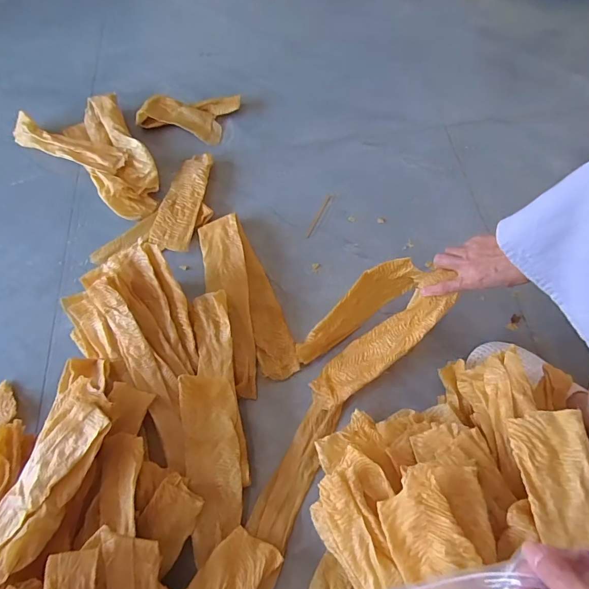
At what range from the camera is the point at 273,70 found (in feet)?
3.159

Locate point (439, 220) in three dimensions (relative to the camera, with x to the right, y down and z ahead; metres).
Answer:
(0.268, -0.136, 0.733)

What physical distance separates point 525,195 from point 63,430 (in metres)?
0.838

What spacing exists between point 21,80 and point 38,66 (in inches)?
2.73

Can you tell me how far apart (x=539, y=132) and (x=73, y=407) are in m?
0.979

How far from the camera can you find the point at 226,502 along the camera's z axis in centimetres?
52.0

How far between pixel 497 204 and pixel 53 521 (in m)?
0.835

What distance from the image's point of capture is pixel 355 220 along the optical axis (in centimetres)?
74.8

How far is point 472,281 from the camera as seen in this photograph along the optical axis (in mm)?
521

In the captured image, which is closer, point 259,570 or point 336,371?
point 259,570

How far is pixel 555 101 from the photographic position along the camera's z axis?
2.847ft

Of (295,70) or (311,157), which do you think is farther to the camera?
(295,70)

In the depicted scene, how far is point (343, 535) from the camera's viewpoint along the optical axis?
41.3 cm

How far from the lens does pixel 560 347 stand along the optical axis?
23.97 inches

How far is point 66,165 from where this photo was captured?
0.839 m

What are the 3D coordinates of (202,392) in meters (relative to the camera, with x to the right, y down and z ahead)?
(-0.129, 0.137, 0.555)

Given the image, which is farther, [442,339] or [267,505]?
[442,339]

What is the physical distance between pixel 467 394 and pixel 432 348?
0.143 meters

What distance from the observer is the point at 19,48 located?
105.6 centimetres

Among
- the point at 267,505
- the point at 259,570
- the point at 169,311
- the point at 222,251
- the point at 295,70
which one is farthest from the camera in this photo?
the point at 295,70

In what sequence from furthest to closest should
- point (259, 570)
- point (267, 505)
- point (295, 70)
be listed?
point (295, 70)
point (267, 505)
point (259, 570)

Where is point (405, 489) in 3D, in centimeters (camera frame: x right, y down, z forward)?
(11.1, 19.5, 39.0)

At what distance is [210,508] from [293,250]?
43.1 centimetres
